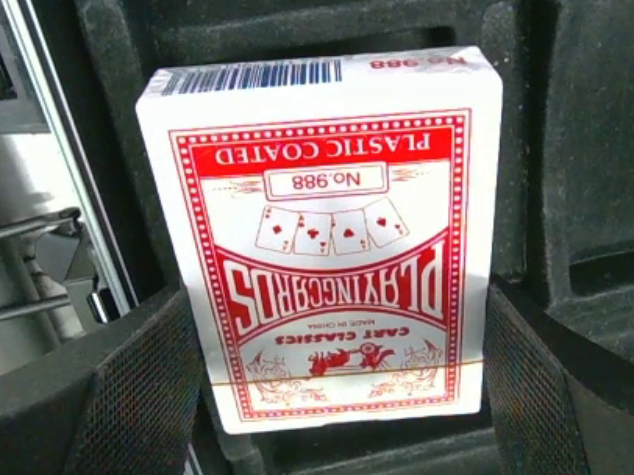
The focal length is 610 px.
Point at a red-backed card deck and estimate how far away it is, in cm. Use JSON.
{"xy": [327, 185], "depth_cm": 11.6}
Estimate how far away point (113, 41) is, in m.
0.12
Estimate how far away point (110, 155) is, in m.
0.13
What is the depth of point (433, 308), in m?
0.13
